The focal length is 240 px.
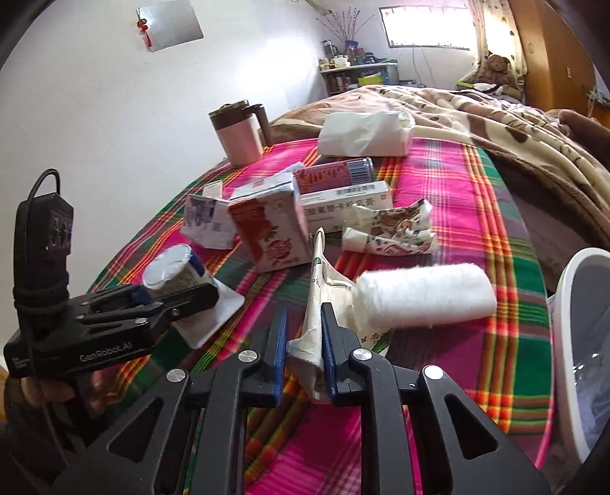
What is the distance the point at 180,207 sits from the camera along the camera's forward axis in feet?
1.284

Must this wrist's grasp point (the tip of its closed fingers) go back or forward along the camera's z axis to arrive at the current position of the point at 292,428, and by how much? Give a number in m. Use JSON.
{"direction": "back", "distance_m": 0.022}

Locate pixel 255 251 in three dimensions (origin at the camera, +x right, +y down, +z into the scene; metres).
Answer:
(-0.036, -0.002, 0.192)

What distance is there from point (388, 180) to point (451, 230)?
114 millimetres

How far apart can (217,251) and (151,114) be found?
3.934 feet

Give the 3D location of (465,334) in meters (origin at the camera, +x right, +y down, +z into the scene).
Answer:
(0.108, 0.053, 0.118)

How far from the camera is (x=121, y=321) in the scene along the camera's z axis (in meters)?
0.099

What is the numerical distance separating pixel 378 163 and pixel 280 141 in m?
0.410

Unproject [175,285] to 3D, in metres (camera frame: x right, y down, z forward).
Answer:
(-0.085, 0.023, 0.145)

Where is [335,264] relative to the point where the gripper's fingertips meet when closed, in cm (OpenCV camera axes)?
(2.9, -2.7, 6.7)

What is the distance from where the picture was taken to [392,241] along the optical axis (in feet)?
0.563

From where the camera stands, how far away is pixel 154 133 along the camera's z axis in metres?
0.963

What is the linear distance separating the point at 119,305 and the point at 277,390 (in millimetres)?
171

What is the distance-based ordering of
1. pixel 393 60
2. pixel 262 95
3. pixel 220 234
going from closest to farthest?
1. pixel 220 234
2. pixel 262 95
3. pixel 393 60

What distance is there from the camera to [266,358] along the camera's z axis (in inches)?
3.11

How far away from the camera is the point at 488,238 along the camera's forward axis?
0.163m

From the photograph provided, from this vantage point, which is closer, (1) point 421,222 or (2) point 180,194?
(1) point 421,222

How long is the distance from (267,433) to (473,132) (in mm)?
804

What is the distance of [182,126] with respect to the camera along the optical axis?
108.4 cm

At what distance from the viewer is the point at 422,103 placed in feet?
2.389

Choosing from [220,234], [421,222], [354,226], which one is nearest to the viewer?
[421,222]

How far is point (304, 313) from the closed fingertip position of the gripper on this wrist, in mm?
41

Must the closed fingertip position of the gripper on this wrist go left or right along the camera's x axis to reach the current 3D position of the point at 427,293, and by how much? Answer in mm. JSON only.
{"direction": "right", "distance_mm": 73}

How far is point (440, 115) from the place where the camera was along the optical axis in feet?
1.933

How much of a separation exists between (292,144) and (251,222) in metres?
0.348

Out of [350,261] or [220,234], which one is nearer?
[350,261]

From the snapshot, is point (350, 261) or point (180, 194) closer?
point (350, 261)
